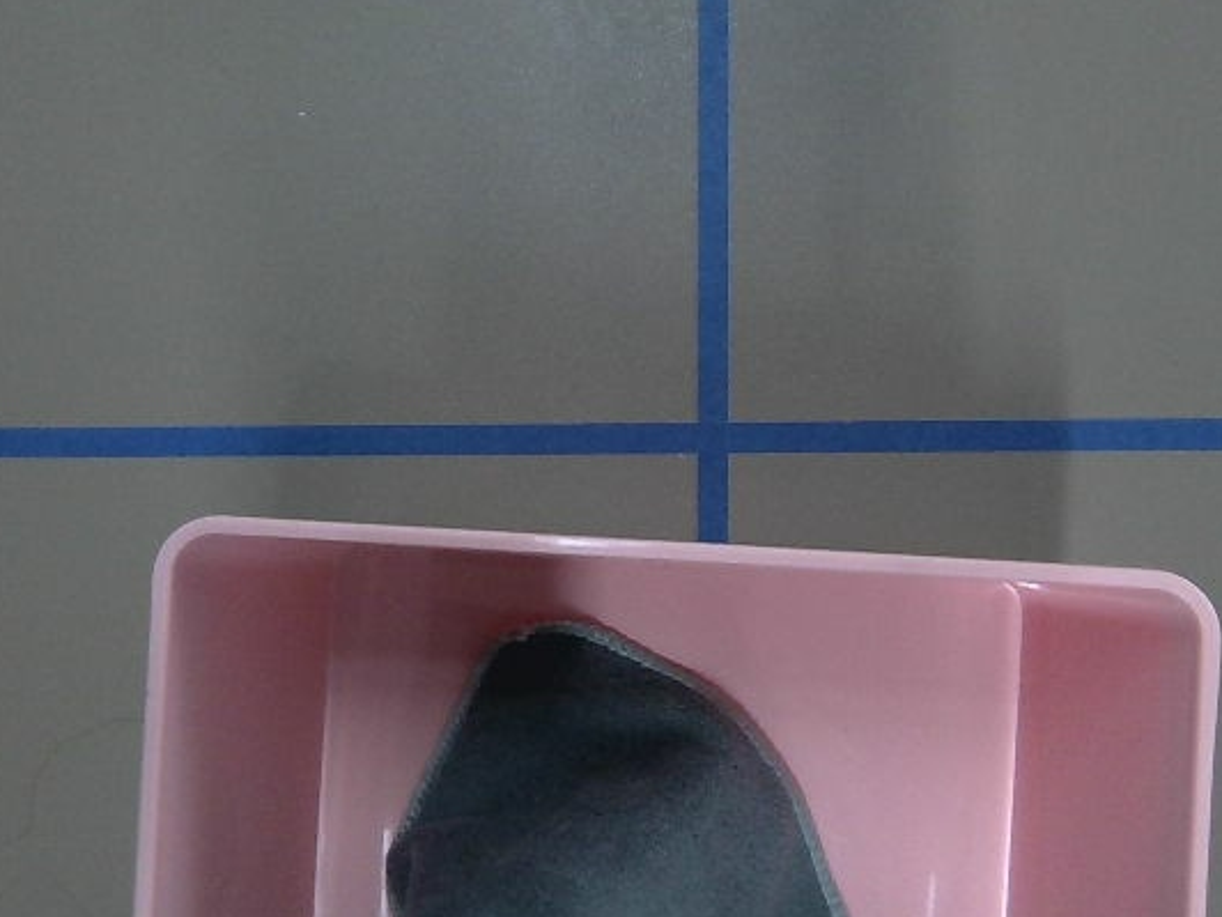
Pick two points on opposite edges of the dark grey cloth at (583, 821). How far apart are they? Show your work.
Actual size: about 12.9 cm
Opposite edges: (405, 821), (809, 821)
Size in the image = 809 - 405 = 404 px
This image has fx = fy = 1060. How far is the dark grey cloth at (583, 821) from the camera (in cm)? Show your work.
Depth = focal length * actual size / size in the image = 1060 * 12.9 / 404 = 33.8 cm
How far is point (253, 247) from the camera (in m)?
0.358
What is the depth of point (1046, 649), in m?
0.321
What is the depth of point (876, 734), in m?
0.339
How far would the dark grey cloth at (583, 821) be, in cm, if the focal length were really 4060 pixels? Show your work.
Depth = focal length * actual size / size in the image = 4060 * 12.9 / 404 = 129.6 cm
